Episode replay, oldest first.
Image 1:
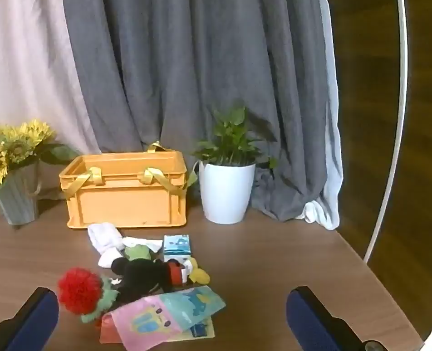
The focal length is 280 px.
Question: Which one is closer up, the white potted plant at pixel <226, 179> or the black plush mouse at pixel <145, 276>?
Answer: the black plush mouse

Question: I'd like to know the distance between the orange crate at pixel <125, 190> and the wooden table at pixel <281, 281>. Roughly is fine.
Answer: around 38 cm

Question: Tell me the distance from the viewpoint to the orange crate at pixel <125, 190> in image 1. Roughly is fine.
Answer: around 60 cm

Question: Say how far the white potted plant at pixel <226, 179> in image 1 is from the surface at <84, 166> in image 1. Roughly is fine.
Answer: around 39 cm

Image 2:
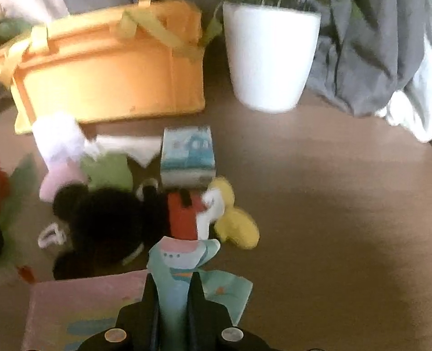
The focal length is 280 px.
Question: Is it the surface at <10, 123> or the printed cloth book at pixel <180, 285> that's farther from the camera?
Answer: the surface at <10, 123>

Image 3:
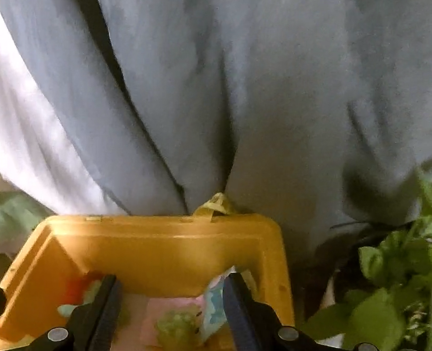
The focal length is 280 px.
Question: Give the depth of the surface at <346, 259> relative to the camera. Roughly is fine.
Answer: around 23 cm

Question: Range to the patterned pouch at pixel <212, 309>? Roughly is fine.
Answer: around 28 cm

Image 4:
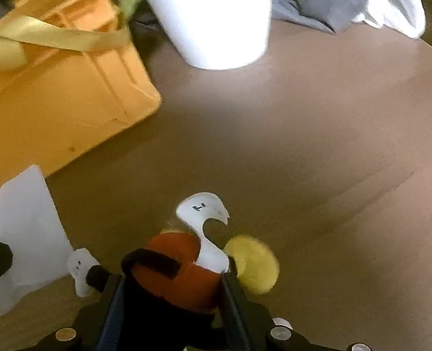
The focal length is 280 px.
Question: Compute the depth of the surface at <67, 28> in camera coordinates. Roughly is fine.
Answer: around 15 cm

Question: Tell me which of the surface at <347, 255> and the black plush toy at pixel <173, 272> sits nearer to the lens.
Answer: the black plush toy at pixel <173, 272>

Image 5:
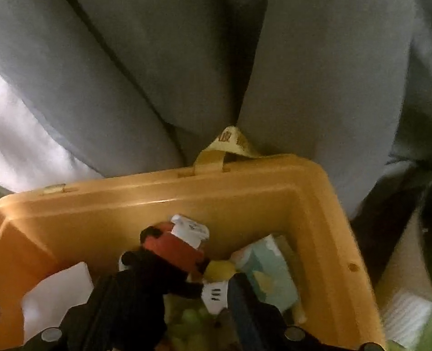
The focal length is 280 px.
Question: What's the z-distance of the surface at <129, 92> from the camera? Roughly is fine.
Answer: around 17 cm

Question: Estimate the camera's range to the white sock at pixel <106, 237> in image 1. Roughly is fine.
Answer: around 52 cm

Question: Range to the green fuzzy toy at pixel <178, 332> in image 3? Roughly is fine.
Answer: around 27 cm

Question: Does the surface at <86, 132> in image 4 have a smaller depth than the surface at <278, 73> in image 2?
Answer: yes

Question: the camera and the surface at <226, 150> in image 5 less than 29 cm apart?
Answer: yes

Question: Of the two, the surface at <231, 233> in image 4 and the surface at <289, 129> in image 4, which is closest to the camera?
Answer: the surface at <231, 233> in image 4

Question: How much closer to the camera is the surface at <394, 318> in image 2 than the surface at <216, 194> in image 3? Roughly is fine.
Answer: 11 cm

